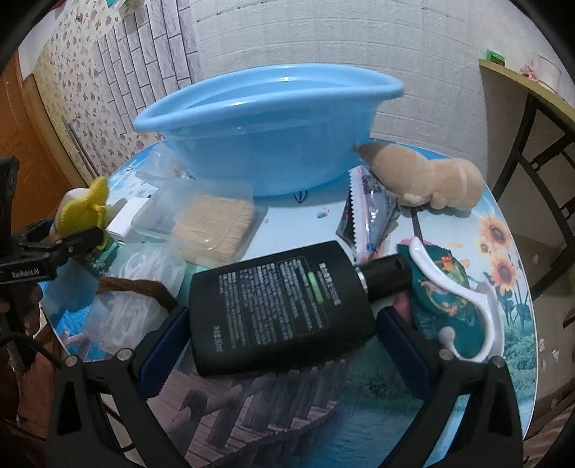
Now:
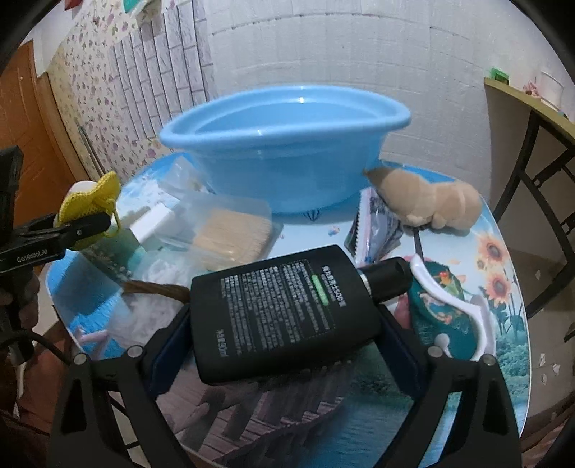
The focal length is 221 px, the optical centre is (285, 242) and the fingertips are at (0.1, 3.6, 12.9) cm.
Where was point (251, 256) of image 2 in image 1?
[231, 244]
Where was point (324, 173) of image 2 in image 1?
[311, 150]
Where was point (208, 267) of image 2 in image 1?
[186, 258]
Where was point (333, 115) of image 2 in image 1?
[320, 85]
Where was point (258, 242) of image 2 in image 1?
[239, 229]
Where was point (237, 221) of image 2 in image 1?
[217, 207]
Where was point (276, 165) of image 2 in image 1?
[258, 143]
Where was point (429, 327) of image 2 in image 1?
[431, 318]
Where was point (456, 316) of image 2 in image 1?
[462, 307]
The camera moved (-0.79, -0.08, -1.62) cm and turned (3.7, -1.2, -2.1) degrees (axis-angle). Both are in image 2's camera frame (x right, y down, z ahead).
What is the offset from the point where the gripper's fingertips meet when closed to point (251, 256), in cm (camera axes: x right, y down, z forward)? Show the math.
Match in image 1: (231, 244)
Lens distortion: small
With the camera's turn undone = (231, 244) rotated by (-3.7, 1.2, 2.1) degrees = (235, 256)
Shift in x = 235 - 251 = -16 px
Pixels from centre = 235 - 285 = -50 px
Depth = (focal length * move right - pixels from centre * move ahead) / shift = (221 * (-0.79) - (-50) * (-1.62)) / (-16) = (-174.59 - 81) / (-16) = -255.59 / (-16) = 16.0 cm
Right of the camera = (x - centre x) * depth / focal length = (251 - 285) * 16.0 / 221 = -2.5 cm
Down from the camera = (y - centre y) * depth / focal length = (256 - 242) * 16.0 / 221 = 1.0 cm
From the fingertips = (right, down, depth) - fingertips = (-2.5, 1.0, 16.0) - (0.1, 3.6, 12.9) = (-2.6, -2.6, 3.1) cm
Between the fingers? no
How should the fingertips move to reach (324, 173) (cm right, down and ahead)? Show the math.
Match in image 1: (311, 150)
Lens distortion: small
With the camera's turn undone = (311, 150) rotated by (-3.7, 1.2, 2.1) degrees = (318, 167)
Shift in x = 318 - 324 = -6 px, too small to triangulate
Depth by eye ~ 15.5 cm
Right of the camera ~ 2.9 cm
Down from the camera ~ -5.1 cm
From the fingertips = (right, down, depth) - fingertips = (2.9, -5.1, 15.5) - (0.1, 3.6, 12.9) = (2.8, -8.7, 2.6) cm
Between the fingers? no
